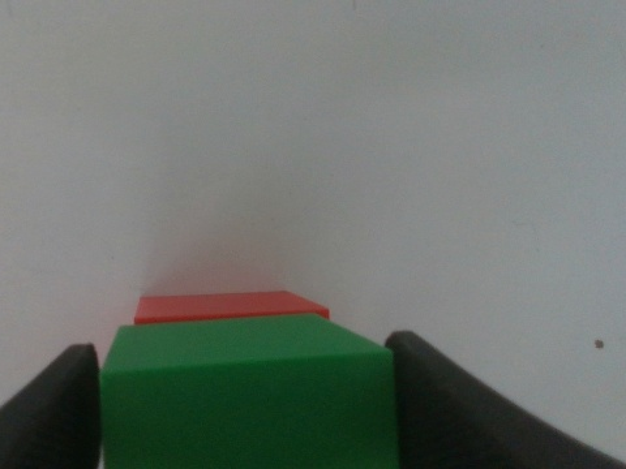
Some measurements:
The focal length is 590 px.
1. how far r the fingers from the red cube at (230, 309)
roughly 0.061 meters
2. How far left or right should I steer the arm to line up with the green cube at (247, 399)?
left: 0.002 meters
